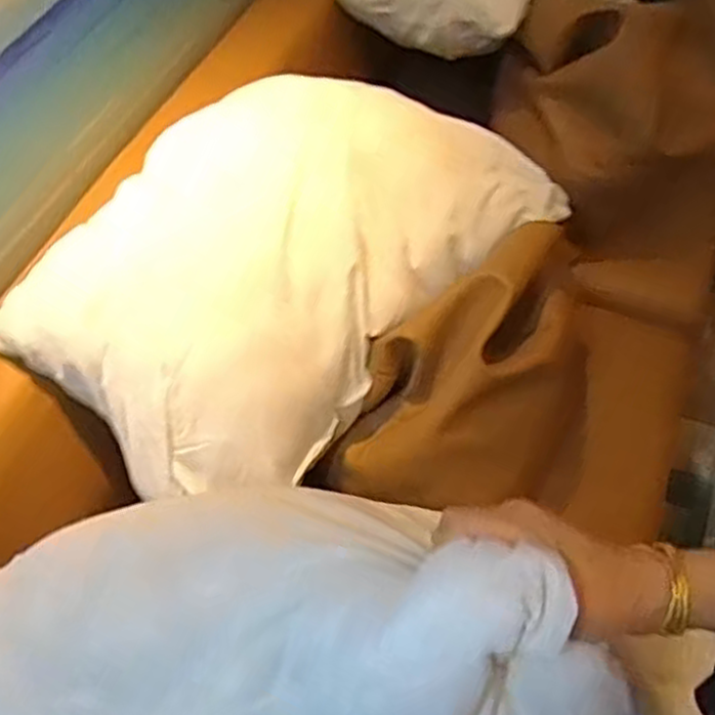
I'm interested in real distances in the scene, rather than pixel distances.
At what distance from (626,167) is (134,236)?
2.179 feet

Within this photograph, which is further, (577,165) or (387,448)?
(577,165)

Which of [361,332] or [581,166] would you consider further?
[581,166]

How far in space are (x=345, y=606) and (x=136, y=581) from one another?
19.2 cm

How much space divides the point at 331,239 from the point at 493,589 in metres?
0.550

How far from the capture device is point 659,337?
4.339 ft

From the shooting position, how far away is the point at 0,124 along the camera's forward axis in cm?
94.9

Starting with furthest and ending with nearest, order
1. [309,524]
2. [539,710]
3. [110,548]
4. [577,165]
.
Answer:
[577,165] → [110,548] → [309,524] → [539,710]

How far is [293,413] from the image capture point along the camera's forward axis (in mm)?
835

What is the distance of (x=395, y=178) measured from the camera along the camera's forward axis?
852 millimetres

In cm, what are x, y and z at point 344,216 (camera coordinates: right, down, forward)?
(-1.4, -14.9, 82.0)

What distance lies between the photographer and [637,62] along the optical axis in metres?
1.041

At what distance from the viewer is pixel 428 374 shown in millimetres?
817

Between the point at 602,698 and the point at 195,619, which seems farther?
the point at 195,619

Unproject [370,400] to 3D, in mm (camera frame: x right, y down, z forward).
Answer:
(14, 48, 856)

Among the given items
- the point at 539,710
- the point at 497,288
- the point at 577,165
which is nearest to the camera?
the point at 539,710

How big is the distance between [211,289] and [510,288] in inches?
12.49

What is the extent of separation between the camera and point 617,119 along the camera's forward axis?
1.089 metres

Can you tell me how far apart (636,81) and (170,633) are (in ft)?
3.066

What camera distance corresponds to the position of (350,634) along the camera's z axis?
0.358 meters

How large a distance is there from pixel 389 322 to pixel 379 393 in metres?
0.083

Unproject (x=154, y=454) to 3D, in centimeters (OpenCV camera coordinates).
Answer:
(-21.3, 10.2, 79.9)

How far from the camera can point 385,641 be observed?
0.331 m
